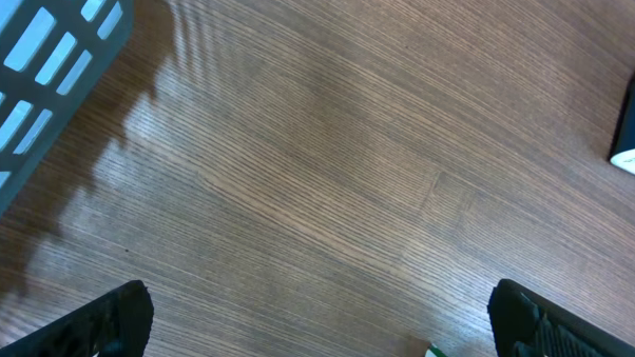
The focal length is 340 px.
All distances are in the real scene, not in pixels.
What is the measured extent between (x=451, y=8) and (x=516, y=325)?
11.06 inches

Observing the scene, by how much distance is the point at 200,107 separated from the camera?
24.2cm

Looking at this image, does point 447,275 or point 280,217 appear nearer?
point 280,217

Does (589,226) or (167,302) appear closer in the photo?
(167,302)

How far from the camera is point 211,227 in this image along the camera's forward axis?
0.24 m

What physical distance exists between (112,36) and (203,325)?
0.20 metres

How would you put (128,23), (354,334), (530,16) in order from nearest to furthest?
(128,23), (354,334), (530,16)

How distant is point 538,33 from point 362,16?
0.17 meters

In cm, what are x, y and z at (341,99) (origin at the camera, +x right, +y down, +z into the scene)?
(1.8, -6.1, 26.3)

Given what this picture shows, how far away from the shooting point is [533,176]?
0.30 m

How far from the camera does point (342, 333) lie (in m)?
0.26

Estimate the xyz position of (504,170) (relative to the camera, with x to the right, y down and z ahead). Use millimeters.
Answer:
(161, -7, 291)

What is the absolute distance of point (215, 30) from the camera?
0.809 ft

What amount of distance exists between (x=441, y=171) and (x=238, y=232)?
16.7cm

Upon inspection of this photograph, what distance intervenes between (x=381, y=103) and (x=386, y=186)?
0.07m

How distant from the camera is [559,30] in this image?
12.22 inches

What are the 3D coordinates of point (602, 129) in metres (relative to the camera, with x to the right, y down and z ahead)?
(0.270, -0.047, 0.315)

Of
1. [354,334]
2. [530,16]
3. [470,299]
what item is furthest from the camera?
[530,16]

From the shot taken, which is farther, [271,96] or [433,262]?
[433,262]

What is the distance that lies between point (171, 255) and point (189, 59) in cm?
13.7

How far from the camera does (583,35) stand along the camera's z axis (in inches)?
12.45

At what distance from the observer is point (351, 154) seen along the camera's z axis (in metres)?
0.26

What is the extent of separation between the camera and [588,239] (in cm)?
30.6
